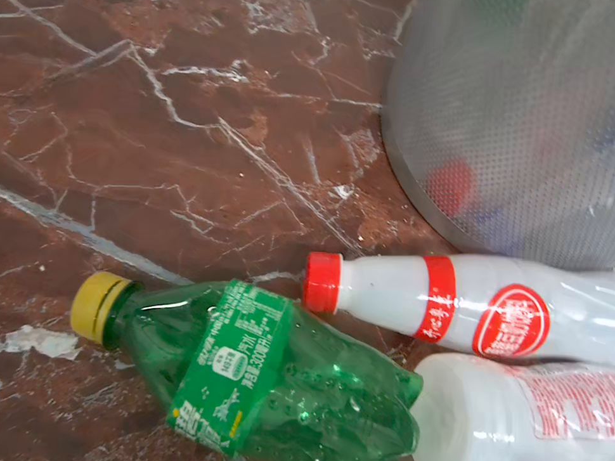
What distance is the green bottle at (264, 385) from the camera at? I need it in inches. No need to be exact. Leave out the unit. 7
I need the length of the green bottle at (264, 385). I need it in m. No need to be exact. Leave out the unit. 0.16
